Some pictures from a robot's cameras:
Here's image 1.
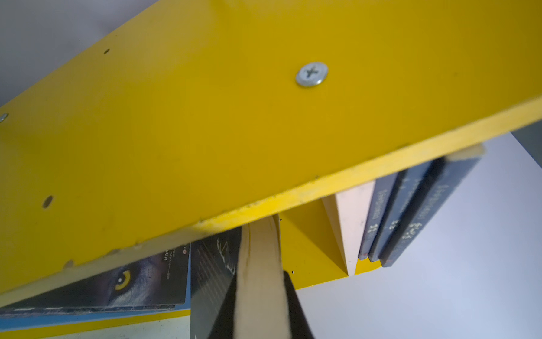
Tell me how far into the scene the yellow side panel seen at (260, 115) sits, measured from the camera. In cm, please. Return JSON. {"result_cm": 7.1}
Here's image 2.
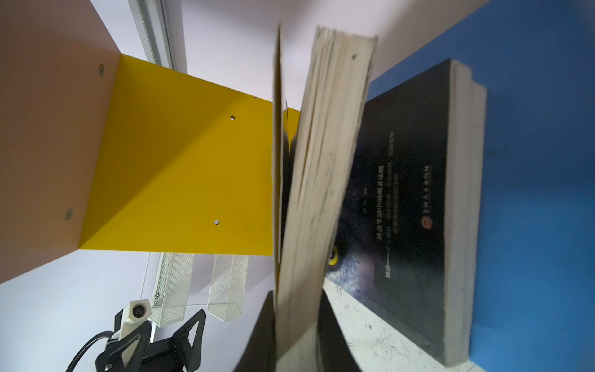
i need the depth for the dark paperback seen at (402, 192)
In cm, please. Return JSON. {"result_cm": 12.8}
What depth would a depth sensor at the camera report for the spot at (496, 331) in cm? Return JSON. {"result_cm": 10.5}
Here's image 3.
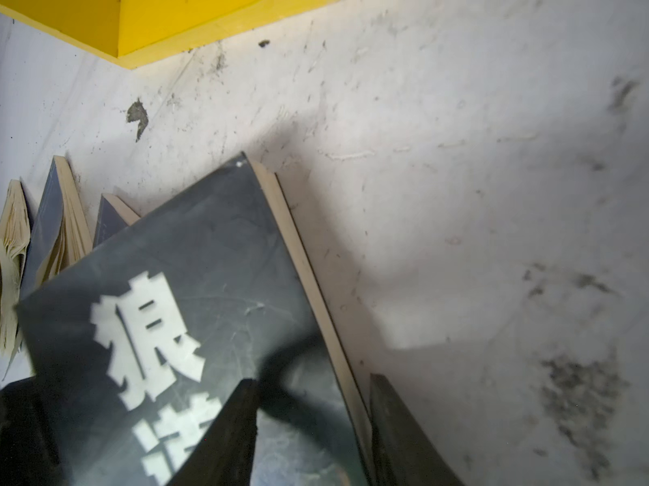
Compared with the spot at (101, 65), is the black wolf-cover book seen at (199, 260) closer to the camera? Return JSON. {"result": true}
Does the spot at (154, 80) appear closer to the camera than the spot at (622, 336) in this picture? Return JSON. {"result": false}
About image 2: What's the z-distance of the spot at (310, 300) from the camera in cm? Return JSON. {"result_cm": 6.2}
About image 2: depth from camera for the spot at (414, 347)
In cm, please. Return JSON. {"result_cm": 28.2}
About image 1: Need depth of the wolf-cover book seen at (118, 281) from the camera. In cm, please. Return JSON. {"result_cm": 20.9}
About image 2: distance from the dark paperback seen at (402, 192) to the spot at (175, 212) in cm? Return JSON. {"result_cm": 23.5}
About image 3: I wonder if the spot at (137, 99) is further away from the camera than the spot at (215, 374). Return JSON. {"result": true}
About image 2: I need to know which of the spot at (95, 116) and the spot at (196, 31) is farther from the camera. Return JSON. {"result": "spot at (196, 31)"}
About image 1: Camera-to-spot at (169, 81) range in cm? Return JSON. {"result_cm": 10.2}
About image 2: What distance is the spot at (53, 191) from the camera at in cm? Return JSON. {"result_cm": 16.5}
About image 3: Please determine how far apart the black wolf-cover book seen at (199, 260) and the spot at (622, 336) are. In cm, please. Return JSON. {"result_cm": 12.1}
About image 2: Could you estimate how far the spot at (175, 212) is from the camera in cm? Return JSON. {"result_cm": 24.2}
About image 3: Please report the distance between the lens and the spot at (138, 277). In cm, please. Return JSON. {"result_cm": 10.7}
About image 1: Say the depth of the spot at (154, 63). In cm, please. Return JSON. {"result_cm": 11.8}
